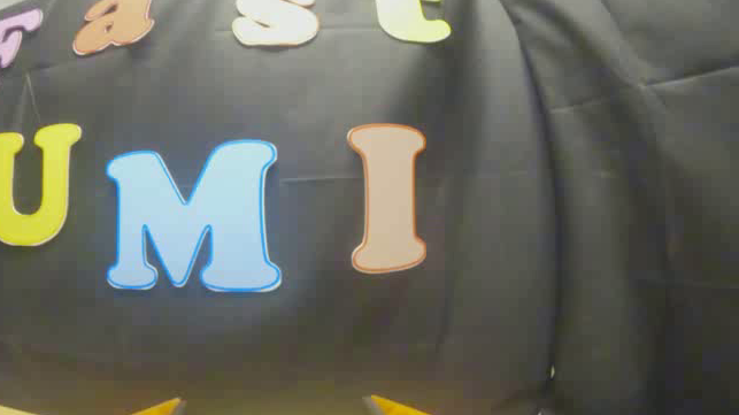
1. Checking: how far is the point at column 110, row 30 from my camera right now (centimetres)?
62.1 cm.
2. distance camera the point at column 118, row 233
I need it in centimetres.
Depth: 56.6 cm.
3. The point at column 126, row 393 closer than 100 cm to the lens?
yes
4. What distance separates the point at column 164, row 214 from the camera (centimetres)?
Estimated at 58.2 cm.
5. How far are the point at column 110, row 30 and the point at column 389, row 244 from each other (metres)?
Somewhere around 0.792 m.
